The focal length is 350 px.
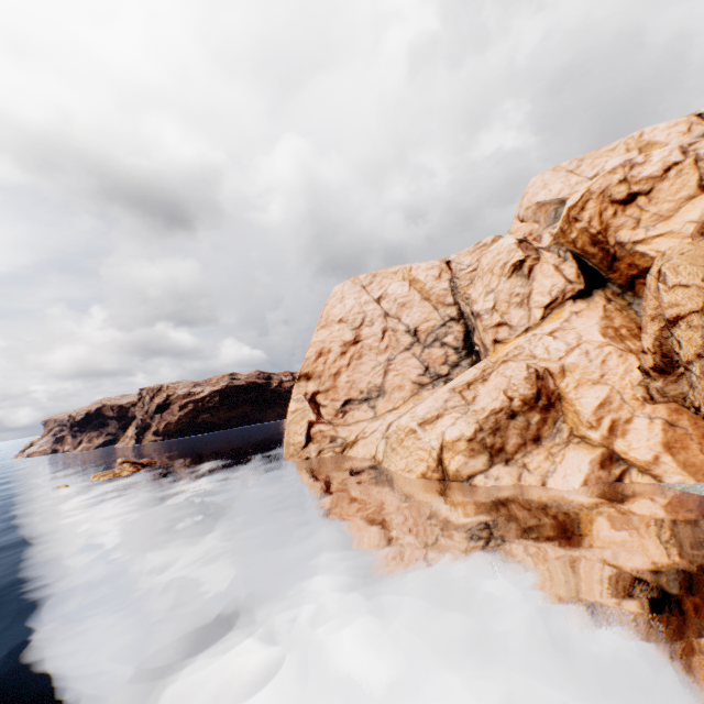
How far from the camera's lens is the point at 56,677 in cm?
1302

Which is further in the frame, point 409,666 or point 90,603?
point 90,603

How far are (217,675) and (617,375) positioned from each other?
2980 centimetres

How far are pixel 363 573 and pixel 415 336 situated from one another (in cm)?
4146

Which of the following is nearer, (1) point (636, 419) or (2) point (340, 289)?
(1) point (636, 419)

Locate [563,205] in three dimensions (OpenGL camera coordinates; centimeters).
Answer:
(3173, 2201, -5275)

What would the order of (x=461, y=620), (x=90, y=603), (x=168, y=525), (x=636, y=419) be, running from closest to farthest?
(x=461, y=620)
(x=90, y=603)
(x=636, y=419)
(x=168, y=525)

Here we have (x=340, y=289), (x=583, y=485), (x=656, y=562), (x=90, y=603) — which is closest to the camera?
(x=656, y=562)

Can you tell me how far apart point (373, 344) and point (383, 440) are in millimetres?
22626

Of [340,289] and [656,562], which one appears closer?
[656,562]

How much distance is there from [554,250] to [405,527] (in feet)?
110

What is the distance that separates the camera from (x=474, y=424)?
92.9 ft

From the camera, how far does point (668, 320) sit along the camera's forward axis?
22906 mm

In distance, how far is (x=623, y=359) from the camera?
1068 inches

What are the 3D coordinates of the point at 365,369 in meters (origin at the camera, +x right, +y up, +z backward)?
(2.16, -2.68, -55.25)

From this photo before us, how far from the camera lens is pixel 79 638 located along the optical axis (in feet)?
49.5

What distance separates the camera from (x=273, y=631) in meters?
13.6

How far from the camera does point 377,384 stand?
53250 mm

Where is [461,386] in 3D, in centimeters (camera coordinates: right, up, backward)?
(1055, -334, -3394)

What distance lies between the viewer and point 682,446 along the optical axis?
22.2 metres

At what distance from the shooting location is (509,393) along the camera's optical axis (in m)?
28.6

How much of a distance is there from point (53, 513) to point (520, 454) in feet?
151

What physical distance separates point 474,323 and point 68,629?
45056 millimetres
